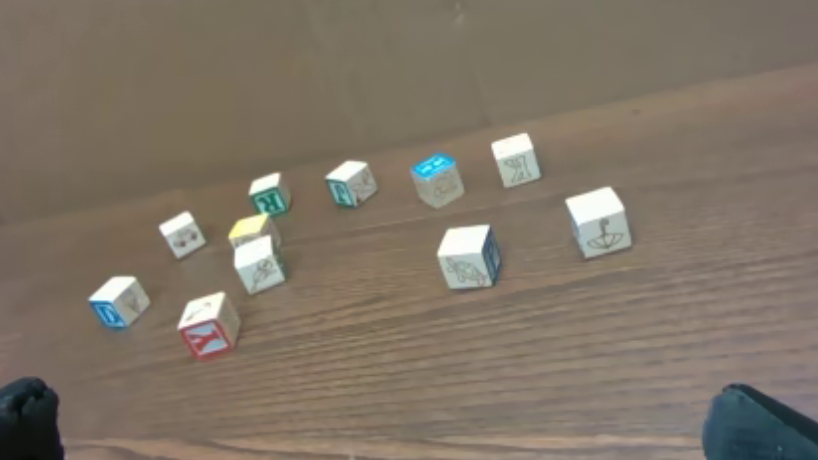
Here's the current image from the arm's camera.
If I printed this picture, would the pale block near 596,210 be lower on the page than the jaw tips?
No.
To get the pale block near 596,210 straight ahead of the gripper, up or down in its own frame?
You'd move down.
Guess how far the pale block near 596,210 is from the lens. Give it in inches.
The pale block near 596,210 sits about 15.6 inches away.
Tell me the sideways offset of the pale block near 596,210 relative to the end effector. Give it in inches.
Best guess: 4.7 inches right.
